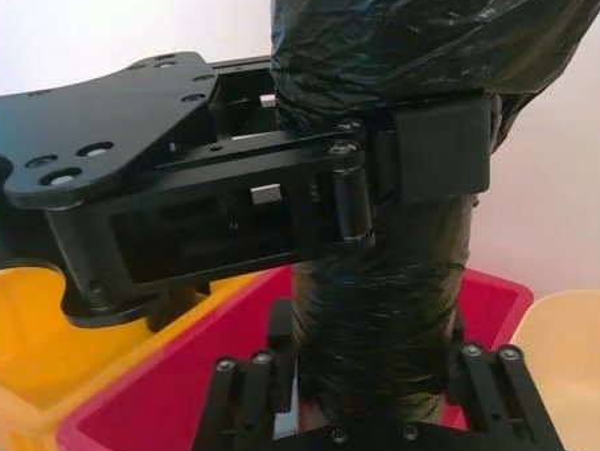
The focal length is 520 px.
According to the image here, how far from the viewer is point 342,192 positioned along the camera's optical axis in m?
0.095

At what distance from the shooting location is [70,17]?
0.615 metres

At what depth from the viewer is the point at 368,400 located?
0.141m

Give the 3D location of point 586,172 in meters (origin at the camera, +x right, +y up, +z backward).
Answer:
(0.207, 0.038, -0.358)

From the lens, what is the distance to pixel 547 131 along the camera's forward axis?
0.362m

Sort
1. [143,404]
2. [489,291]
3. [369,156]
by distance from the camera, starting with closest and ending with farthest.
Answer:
1. [369,156]
2. [143,404]
3. [489,291]

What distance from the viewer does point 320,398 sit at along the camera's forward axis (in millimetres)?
146

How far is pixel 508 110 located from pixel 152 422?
0.274 meters

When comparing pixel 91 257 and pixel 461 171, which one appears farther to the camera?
pixel 461 171

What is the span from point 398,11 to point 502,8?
0.023 metres

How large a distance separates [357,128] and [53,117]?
6.1cm

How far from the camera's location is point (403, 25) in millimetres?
81

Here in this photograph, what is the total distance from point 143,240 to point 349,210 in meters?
0.036

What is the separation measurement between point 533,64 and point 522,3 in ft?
0.036

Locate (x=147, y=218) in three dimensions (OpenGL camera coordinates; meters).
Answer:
(-0.024, 0.001, -0.084)

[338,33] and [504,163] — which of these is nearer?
[338,33]

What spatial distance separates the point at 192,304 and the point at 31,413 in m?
0.168

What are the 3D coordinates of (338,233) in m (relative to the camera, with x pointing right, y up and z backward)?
(0.007, -0.001, -0.097)

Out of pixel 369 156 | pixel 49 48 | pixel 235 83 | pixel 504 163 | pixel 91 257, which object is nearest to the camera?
pixel 91 257

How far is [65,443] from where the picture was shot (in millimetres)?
254

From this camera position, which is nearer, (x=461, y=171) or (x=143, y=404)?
(x=461, y=171)

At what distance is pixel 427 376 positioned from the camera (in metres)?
0.141

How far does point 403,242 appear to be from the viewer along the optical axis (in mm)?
116
